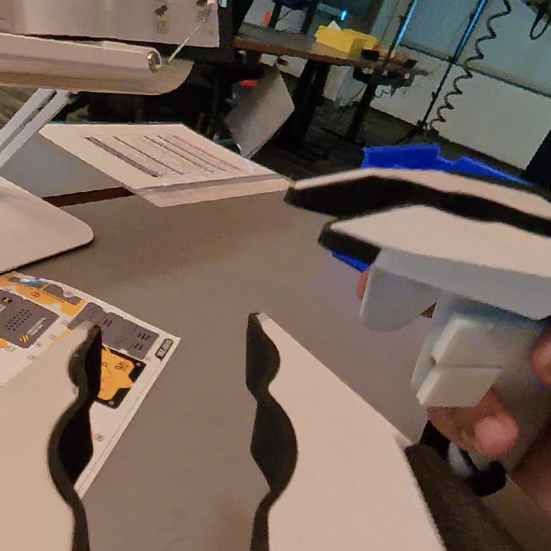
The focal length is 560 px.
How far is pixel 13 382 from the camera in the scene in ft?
0.328

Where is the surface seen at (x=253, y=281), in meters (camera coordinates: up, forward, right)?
(-0.010, 0.489, -0.023)

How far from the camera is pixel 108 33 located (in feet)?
1.114

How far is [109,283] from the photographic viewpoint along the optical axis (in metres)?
0.399

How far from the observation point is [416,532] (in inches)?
3.05

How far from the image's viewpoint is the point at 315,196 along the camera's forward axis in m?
0.188

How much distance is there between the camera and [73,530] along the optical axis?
2.70 inches

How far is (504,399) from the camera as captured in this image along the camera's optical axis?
8.47 inches

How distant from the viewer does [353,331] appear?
1.546ft

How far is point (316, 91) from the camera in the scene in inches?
180.42

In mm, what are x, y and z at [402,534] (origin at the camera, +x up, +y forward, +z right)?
(-36, 77, 17)
